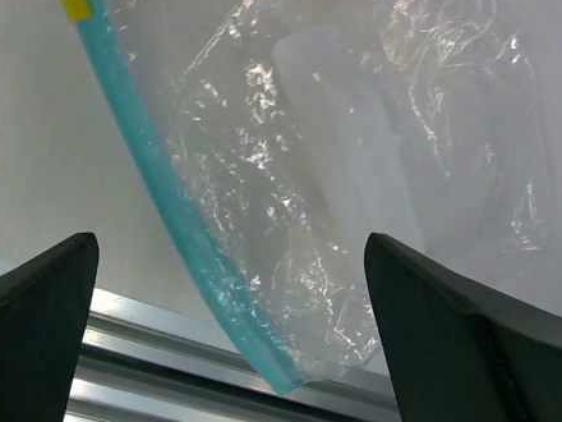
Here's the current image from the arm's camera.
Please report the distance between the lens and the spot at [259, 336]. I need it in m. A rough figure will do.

about 0.23m

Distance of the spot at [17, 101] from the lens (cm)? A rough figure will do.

about 21cm

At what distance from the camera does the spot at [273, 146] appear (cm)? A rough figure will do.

about 25cm

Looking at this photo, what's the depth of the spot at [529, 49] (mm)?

about 287mm

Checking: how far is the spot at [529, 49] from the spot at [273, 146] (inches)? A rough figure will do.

about 6in

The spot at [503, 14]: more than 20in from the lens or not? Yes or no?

no

